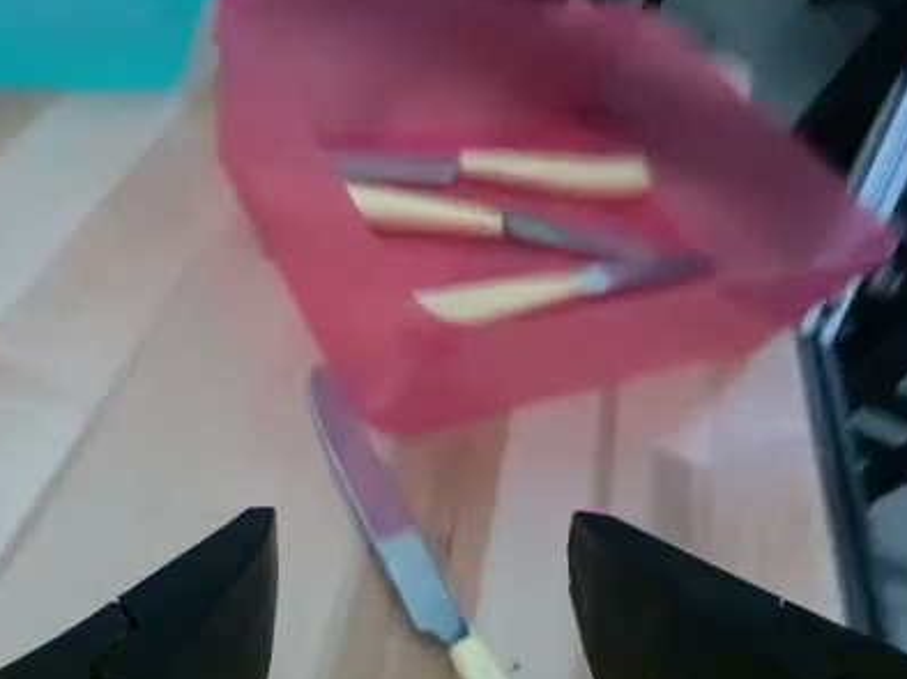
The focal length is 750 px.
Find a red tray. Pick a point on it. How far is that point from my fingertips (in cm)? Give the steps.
Where the fingertips would meet: pixel (424, 542), depth ≈ 11.0 cm
Red tray: pixel (535, 337), depth ≈ 23.8 cm
Ahead = object depth - fingertip depth = 23.8 - 11.0 = 12.8 cm
Right of the fingertips ≈ 4.7 cm
Down from the fingertips ≈ -4.3 cm
Straight-line distance = √(ahead² + right² + down²) = √(12.8² + 4.7² + (-4.3)²) = 14.3 cm
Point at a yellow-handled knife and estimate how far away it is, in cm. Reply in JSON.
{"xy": [431, 613], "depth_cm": 22.0}
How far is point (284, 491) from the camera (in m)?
0.233
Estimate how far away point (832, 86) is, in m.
0.396
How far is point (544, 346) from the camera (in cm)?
24.6
